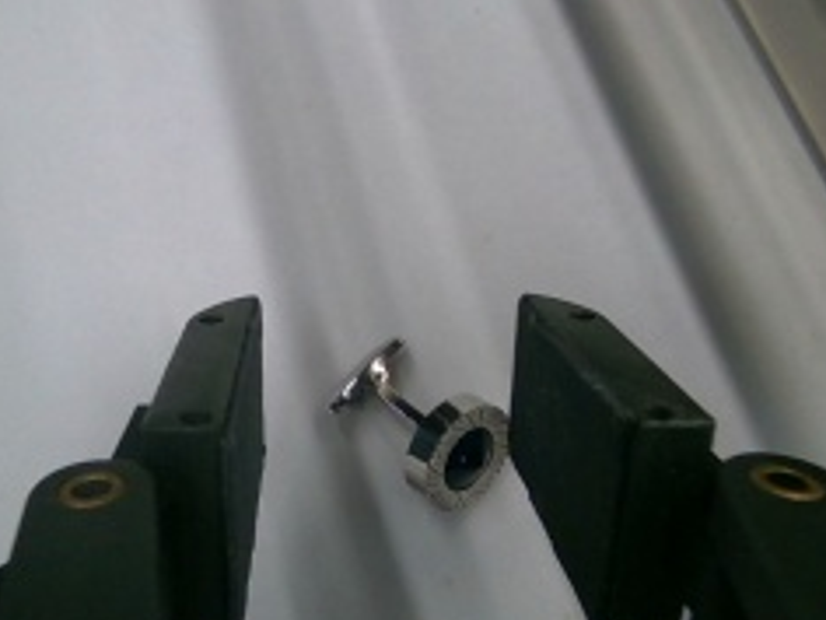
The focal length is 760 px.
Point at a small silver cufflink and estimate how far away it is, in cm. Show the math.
Pixel: (463, 436)
Edges: (356, 372), (493, 475)
Apparent size = √((493 − 356)² + (475 − 372)²) = 171 px
True size ≈ 2.8 cm
Depth = focal length × true size ÷ apparent size = 760 × 2.8 ÷ 171 = 12.4 cm
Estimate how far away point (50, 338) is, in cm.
13.5
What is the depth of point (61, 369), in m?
0.133
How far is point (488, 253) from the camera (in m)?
0.141
